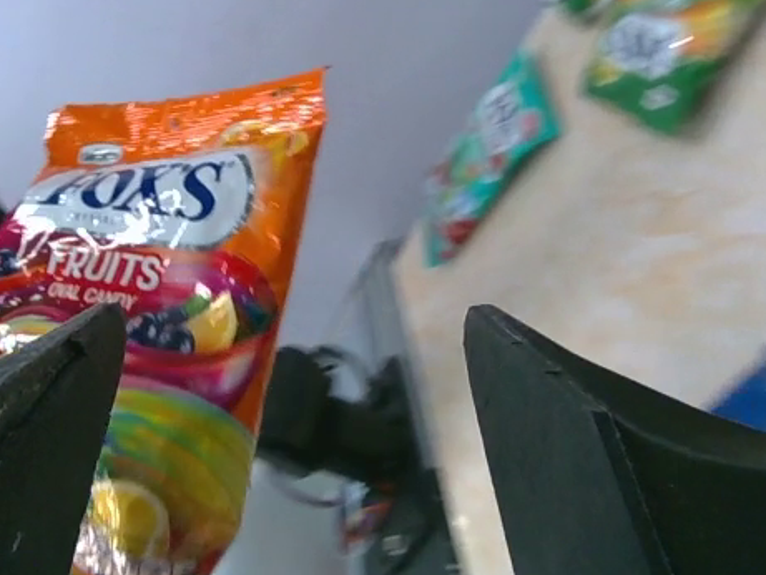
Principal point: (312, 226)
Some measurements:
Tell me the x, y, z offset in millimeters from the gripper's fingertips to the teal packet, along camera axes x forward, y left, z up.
(400, -174, 108)

